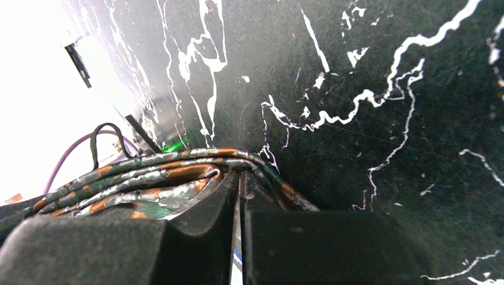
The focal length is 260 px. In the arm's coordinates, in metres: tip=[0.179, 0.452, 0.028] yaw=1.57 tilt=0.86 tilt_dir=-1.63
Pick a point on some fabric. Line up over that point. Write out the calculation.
Fabric: at (156, 184)
Spot straight below the gripper: (251, 166)
Error right in the picture: about -0.020 m
Error up in the picture: about 0.007 m, after correcting for the viewing angle (in raw pixels, the point is below the landing spot)
Picture right, in the arm's axes = (cos(yaw), sin(yaw)) = (cos(1.57), sin(1.57)) = (0.001, 1.000)
Picture up, in the arm's axes = (-sin(yaw), cos(yaw)) = (-1.000, 0.001)
Move = error right * picture right + error up * picture up = -0.020 * (0.001, 1.000) + 0.007 * (-1.000, 0.001) = (-0.007, -0.020) m
Goal = tip + move = (0.179, 0.452) + (-0.007, -0.020) = (0.172, 0.432) m
Distance to move = sqrt((-0.007)^2 + (-0.020)^2) = 0.021 m
Lined up before moving (within 0.02 m)? 0.021 >= 0.02, so no
